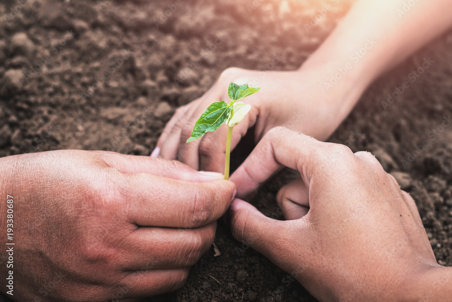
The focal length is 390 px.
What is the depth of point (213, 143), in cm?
26.4
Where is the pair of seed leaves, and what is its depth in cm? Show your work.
Position in the image: (223, 112)
Edges: (186, 141), (260, 88)
Size in the image = √((260 − 186)² + (141 − 88)²) = 91 px
Actual size ≈ 5.0 cm
Distance from the camera = focal length × actual size ÷ size in the image = 390 × 5.0 ÷ 91 = 21.4 cm
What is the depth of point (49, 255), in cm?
21.5
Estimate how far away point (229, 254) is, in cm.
26.5
